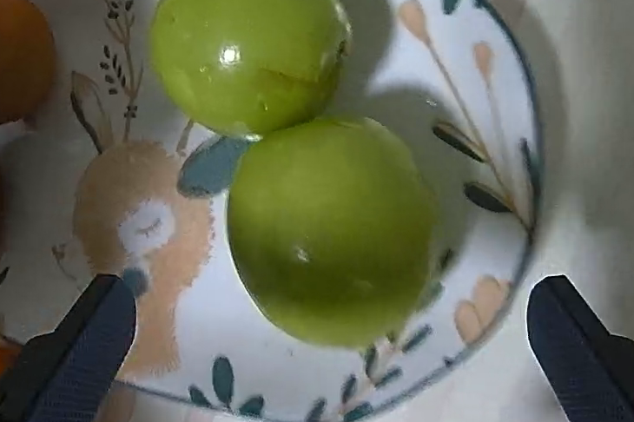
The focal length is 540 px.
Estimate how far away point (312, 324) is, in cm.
12.8
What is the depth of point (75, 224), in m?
0.194
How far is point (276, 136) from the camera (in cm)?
13.5
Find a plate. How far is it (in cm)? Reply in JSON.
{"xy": [117, 185], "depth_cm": 19.1}
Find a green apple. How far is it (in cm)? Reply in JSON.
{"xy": [330, 204], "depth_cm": 12.1}
